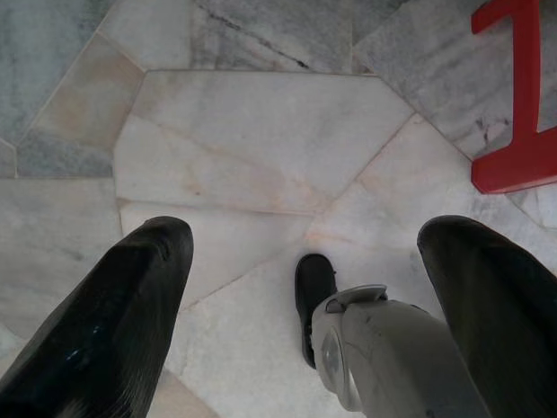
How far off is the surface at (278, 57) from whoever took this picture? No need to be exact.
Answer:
65 cm.
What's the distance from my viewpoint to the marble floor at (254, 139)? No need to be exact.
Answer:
64 cm.
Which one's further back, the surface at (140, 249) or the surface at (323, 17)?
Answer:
The surface at (323, 17).
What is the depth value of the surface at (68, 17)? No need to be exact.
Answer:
65 cm.
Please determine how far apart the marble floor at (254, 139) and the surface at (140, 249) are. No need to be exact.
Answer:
59 cm.
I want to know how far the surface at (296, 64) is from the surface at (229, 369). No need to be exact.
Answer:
55 cm.
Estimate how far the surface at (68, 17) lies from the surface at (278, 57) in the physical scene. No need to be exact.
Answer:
38 cm.
